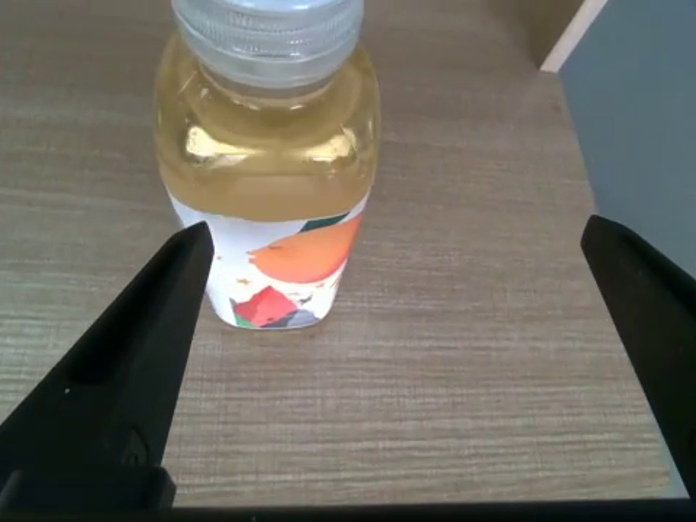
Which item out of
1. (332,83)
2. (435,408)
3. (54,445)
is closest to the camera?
(54,445)

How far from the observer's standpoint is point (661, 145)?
1.40 m

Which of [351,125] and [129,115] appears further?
[129,115]

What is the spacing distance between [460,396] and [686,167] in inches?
59.81

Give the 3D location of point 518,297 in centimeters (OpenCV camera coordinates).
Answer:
(9.7, 2.1, 26.9)

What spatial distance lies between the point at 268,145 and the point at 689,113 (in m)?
1.79

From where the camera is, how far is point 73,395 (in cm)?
7.3

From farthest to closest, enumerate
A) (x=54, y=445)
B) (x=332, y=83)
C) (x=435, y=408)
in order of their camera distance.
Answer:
(x=435, y=408), (x=332, y=83), (x=54, y=445)

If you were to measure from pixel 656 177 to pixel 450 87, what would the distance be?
1314mm

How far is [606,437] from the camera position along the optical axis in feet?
0.80

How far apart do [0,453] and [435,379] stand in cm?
20.4

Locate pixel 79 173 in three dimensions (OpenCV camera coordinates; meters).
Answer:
(-0.145, -0.048, 0.262)

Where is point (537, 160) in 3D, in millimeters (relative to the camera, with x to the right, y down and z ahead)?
(126, -67, 315)

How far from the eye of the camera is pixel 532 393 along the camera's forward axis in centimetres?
24.8

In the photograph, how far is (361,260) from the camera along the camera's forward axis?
26.5 cm

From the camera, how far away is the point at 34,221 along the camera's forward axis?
24.7cm

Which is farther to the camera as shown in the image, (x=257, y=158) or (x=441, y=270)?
(x=441, y=270)

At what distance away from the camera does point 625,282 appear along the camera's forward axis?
102mm

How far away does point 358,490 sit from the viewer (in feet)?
0.71

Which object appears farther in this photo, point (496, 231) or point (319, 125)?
point (496, 231)

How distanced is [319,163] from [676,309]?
8.3 centimetres

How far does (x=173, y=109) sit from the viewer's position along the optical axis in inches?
4.67

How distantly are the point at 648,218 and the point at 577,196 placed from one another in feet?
3.94
